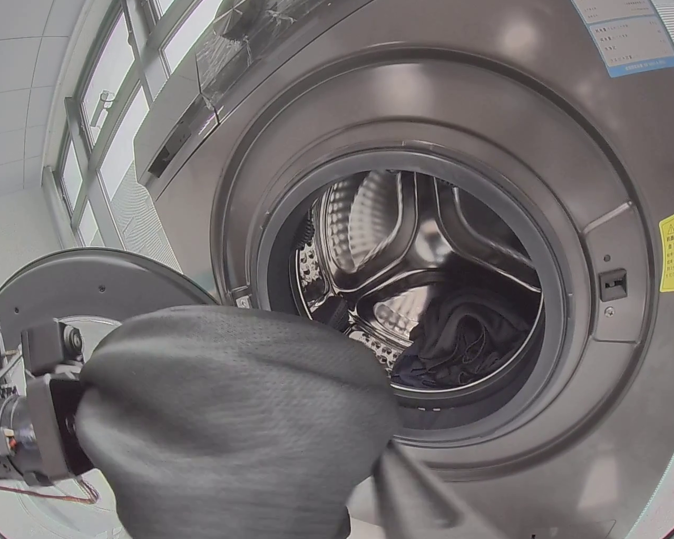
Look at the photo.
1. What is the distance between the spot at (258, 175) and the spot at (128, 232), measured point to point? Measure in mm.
2229
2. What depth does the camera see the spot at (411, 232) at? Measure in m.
0.483
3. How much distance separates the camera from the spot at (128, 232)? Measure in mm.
1836
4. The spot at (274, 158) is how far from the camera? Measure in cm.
24.9
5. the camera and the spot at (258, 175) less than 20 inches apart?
Yes.
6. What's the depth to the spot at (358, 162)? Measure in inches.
8.3
